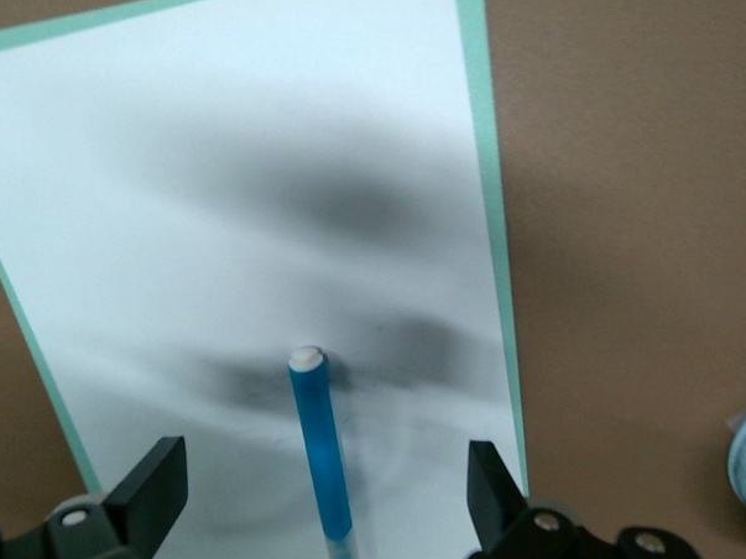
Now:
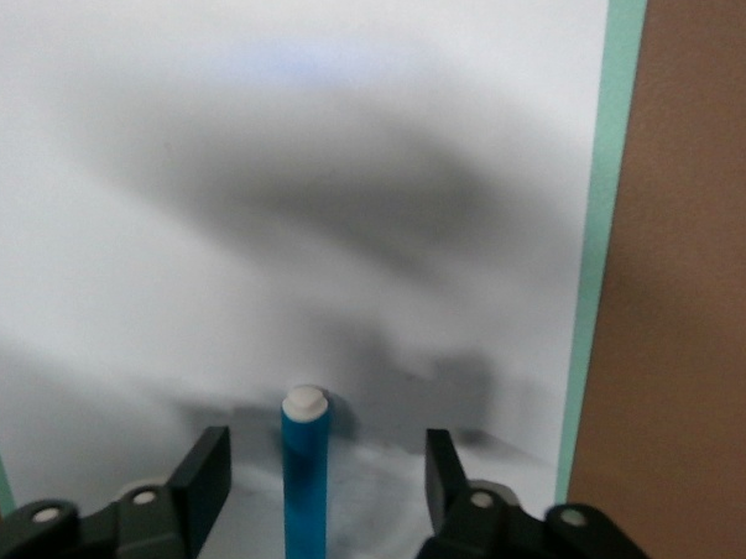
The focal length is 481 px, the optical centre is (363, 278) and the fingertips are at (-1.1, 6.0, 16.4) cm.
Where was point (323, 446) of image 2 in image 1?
[326, 397]
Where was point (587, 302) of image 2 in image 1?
[500, 270]
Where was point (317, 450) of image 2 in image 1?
[322, 404]
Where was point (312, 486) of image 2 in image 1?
[324, 432]
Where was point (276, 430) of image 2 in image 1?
[289, 386]
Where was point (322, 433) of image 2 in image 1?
[323, 384]
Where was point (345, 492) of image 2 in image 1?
[350, 428]
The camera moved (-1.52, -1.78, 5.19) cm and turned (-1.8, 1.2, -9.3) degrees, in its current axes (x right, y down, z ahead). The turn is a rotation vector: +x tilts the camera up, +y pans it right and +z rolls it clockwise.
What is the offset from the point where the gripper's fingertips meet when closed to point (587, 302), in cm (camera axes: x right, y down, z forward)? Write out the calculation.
Match in image 1: (500, 270)
Lens distortion: small
Without the rotation = (500, 270) rotated by (1.8, -1.2, 9.3) degrees = (490, 276)
Disparity in x = 490 − 587 = -97 px
Pixels from centre = 490 − 363 = 127 px
Depth = (focal length × move right − pixels from centre × move ahead) ÷ disparity = (481 × (-1.52) − 127 × 5.19) ÷ (-97) = (-731.12 − 659.13) ÷ (-97) = -1390.25 ÷ (-97) = 14.3 cm
Right of the camera = (x − centre x) × depth ÷ focal length = (587 − 363) × 14.3 ÷ 481 = 6.7 cm
Down from the camera = (y − centre y) × depth ÷ focal length = (302 − 278) × 14.3 ÷ 481 = 0.7 cm
Offset = (right, down, depth) − fingertips = (6.7, 0.7, 14.3) − (-1.1, 6.0, 16.4) = (7.8, -5.3, -2.1) cm
Between the fingers? no
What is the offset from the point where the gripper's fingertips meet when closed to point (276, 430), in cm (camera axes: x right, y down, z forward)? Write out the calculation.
Match in image 1: (289, 386)
Lens distortion: small
Without the rotation = (289, 386) rotated by (1.8, -1.2, 9.3) degrees = (264, 357)
Disparity in y = 357 − 430 = -73 px
Pixels from centre = 357 − 278 = 79 px
Depth = (focal length × move down − pixels from centre × move ahead) ÷ disparity = (481 × (-1.78) − 79 × 5.19) ÷ (-73) = (-856.18 − 410.01) ÷ (-73) = -1266.19 ÷ (-73) = 17.3 cm
Right of the camera = (x − centre x) × depth ÷ focal length = (276 − 363) × 17.3 ÷ 481 = -3.1 cm
Down from the camera = (y − centre y) × depth ÷ focal length = (430 − 278) × 17.3 ÷ 481 = 5.5 cm
Offset = (right, down, depth) − fingertips = (-3.1, 5.5, 17.3) − (-1.1, 6.0, 16.4) = (-2.0, -0.5, 0.9) cm
Between the fingers? maybe
